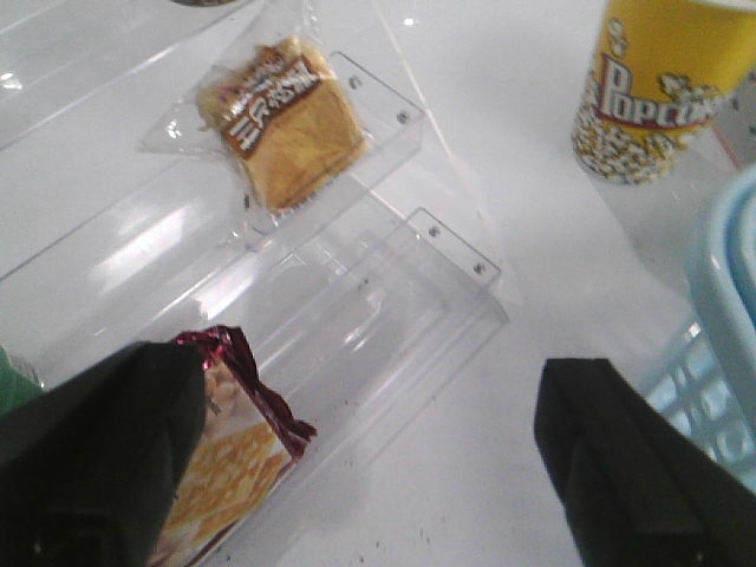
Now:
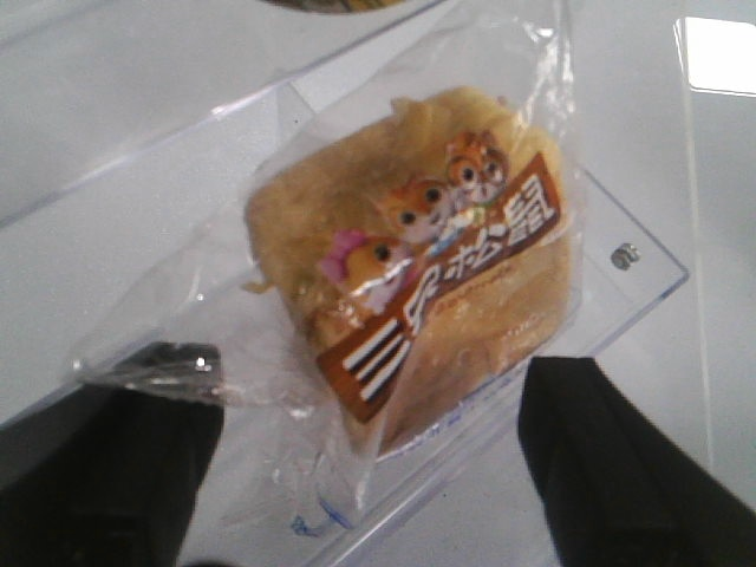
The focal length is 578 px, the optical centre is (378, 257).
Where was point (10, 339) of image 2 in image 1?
[83, 255]
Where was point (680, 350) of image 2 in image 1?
[504, 205]
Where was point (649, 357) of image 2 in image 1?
[483, 212]
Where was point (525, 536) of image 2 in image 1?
[407, 316]
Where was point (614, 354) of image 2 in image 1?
[461, 214]
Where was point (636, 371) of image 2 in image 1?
[475, 221]
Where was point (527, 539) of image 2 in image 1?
[409, 317]
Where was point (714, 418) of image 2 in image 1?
[526, 239]
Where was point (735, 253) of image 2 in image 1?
[539, 145]
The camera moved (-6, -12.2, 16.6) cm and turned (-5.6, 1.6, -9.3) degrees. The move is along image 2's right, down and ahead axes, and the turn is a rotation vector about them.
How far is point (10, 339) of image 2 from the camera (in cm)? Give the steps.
Same point in image 1: (83, 255)
Lens distortion: small
With the camera's turn undone = (83, 255) rotated by (5.6, -1.6, 9.3) degrees = (69, 148)
Shift in y = 148 − 339 = -191 px
Pixels from centre = 148 − 257 = -109 px
Depth = (focal length × move down − pixels from centre × move ahead) / shift = (578 × (-12.2) − (-109) × 16.6) / (-191) = (-7051.6 − (-1809.4)) / (-191) = -5242.2 / (-191) = 27.4 cm
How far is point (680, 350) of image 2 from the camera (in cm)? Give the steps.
Same point in image 1: (504, 205)
Lens distortion: small
With the camera's turn undone = (504, 205) rotated by (5.6, -1.6, 9.3) degrees = (500, 168)
Shift in y = 168 − 350 = -182 px
Pixels from centre = 168 − 257 = -89 px
Depth = (focal length × move down − pixels from centre × move ahead) / shift = (578 × (-12.2) − (-89) × 16.6) / (-182) = (-7051.6 − (-1477.4)) / (-182) = -5574.2 / (-182) = 30.6 cm
